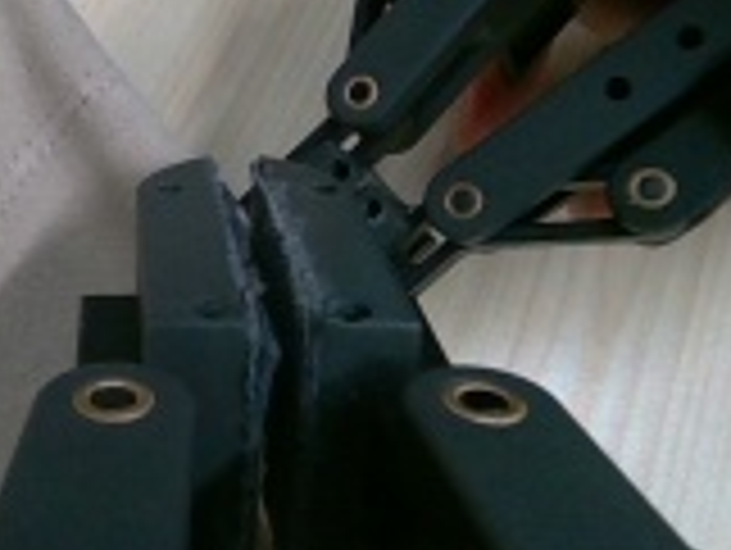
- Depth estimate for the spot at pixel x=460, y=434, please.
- Roughly 7.3 cm.
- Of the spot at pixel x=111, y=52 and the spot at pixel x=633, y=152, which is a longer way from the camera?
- The spot at pixel x=111, y=52 sits farther back.
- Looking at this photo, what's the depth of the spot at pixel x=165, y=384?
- Depth: 7.5 cm.
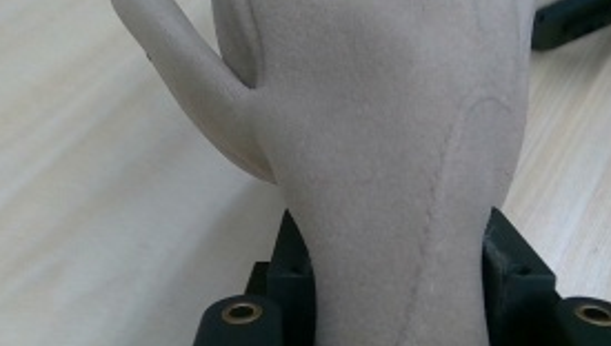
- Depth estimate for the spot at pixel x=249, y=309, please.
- Roughly 7.5 cm.
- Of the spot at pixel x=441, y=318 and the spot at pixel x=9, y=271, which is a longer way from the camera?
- The spot at pixel x=9, y=271 sits farther back.
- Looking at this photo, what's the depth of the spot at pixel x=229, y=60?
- Depth: 11.2 cm.
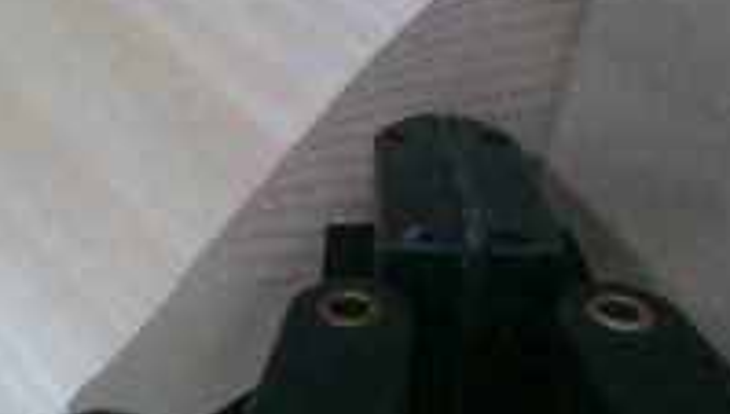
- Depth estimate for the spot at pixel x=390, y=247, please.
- Roughly 7.5 cm.
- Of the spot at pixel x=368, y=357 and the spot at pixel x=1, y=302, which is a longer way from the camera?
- The spot at pixel x=1, y=302 sits farther back.
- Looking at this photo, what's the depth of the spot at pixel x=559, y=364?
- Depth: 6.8 cm.
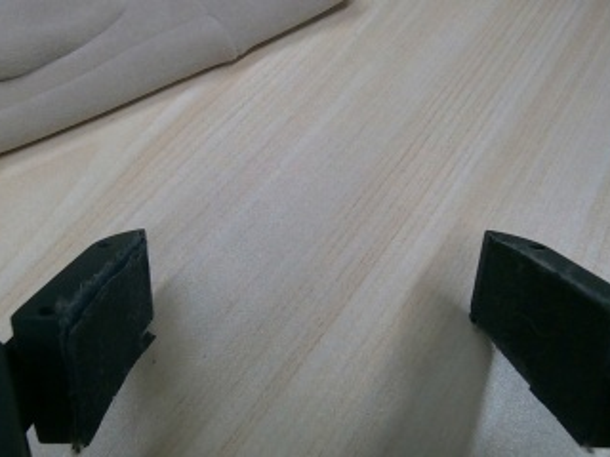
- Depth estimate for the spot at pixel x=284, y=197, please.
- Roughly 12.1 cm.
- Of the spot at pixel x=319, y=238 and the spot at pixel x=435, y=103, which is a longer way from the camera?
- The spot at pixel x=435, y=103 sits farther back.
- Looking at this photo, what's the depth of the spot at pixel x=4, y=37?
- Depth: 14.4 cm.
